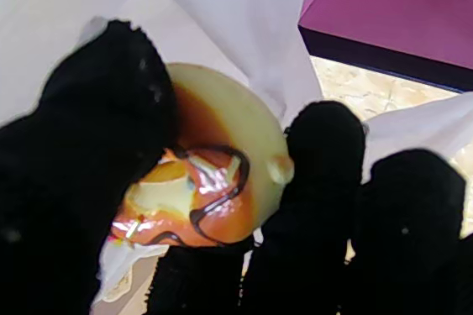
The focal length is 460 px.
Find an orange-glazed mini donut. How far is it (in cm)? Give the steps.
Position in the image: (206, 196)
Opposite edges: (187, 245), (242, 85)
Apparent size = sqrt((242 - 187)**2 + (245 - 85)**2) = 169 px
Real size ~ 3.8 cm
Depth = focal length * real size / apparent size = 460 * 3.8 / 169 = 10.3 cm
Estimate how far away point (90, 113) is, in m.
0.074
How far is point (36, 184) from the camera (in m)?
0.061
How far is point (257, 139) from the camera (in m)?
0.099
